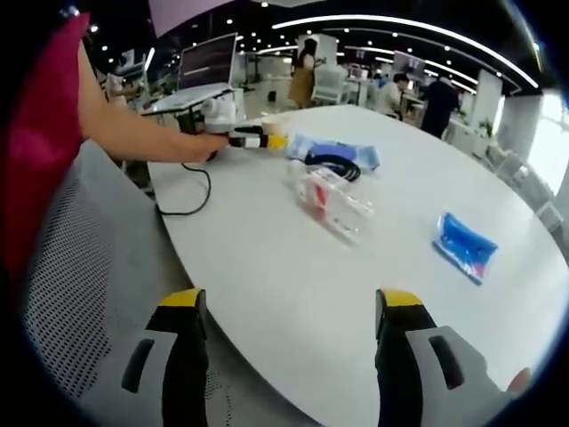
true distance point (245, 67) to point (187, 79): 5325 millimetres.
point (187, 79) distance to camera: 611 millimetres.
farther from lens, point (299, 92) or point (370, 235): Point (299, 92).
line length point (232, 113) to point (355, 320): 400 millimetres.
